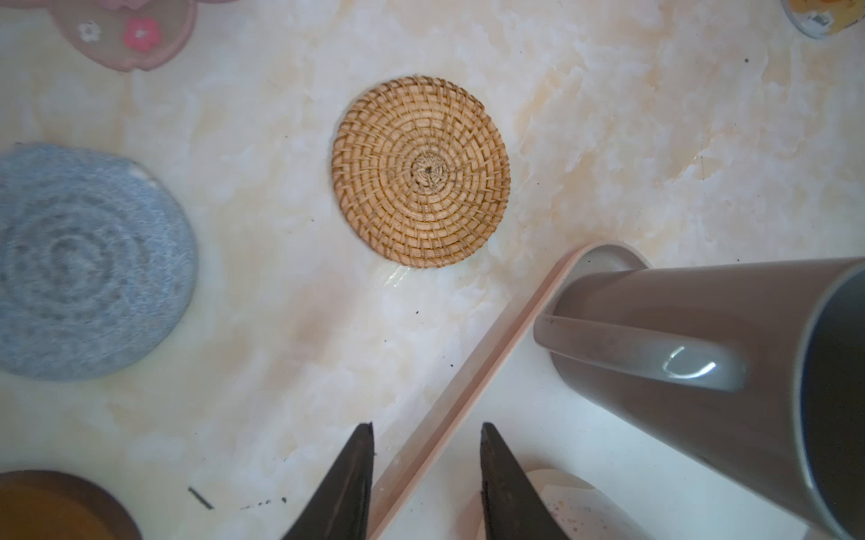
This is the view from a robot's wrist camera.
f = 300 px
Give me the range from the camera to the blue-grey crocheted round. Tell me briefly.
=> Depth: 14.7 centimetres.
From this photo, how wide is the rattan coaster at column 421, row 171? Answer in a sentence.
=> It's about 10.5 centimetres across.
